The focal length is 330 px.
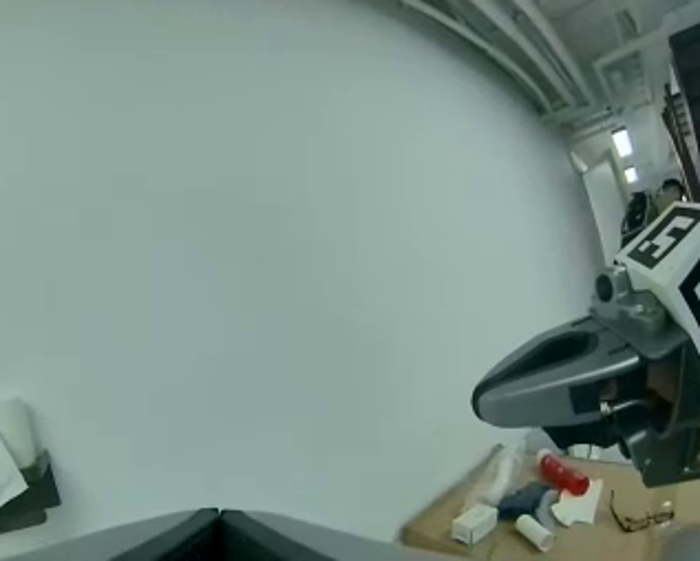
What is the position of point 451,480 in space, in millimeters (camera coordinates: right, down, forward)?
(347, 582, 953)

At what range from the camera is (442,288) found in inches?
41.92

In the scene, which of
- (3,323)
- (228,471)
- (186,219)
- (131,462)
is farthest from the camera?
(186,219)

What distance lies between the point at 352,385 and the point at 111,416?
0.514m

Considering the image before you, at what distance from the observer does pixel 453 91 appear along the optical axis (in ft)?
5.243

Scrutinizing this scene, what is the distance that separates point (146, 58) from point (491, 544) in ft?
4.420

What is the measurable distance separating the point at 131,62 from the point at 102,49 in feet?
0.239

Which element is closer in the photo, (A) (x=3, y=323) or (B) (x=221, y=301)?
(A) (x=3, y=323)

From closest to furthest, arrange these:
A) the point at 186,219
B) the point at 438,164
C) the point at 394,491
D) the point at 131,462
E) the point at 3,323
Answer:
1. the point at 3,323
2. the point at 131,462
3. the point at 186,219
4. the point at 394,491
5. the point at 438,164

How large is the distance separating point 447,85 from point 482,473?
1.583m

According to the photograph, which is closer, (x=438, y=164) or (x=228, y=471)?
(x=228, y=471)

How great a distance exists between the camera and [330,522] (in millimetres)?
639

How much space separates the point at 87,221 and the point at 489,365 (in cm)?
123.2

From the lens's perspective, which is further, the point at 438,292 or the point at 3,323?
the point at 438,292

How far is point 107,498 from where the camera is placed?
1.171 feet

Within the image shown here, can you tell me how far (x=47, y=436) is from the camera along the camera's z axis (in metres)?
0.322

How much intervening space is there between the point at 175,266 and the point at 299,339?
11.35 inches

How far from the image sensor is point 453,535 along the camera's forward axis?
0.712 meters

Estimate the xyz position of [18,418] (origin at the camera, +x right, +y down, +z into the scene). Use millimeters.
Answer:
(-445, 180, 280)

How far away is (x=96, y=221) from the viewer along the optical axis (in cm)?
45.8

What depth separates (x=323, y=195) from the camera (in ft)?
2.691

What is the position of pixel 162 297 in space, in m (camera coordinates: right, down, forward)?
(-0.313, 0.020, 0.508)

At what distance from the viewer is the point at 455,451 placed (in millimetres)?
983
